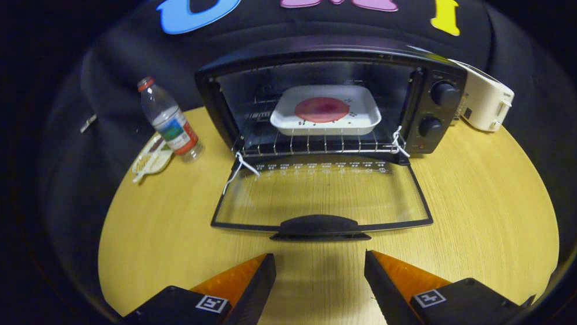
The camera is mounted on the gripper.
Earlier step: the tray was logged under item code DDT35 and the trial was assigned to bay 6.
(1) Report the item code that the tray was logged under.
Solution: The tray was logged under item code DDT35.
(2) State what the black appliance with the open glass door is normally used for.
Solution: Toasting and baking food
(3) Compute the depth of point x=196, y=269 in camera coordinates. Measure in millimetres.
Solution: Close to 199mm.
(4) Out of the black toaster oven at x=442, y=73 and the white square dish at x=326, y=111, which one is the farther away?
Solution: The white square dish, it's more distant.
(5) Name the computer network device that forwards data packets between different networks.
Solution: A router
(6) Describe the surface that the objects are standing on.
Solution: They are on a light wood-coloured table with a rounded edge.
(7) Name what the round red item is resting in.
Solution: A white tray
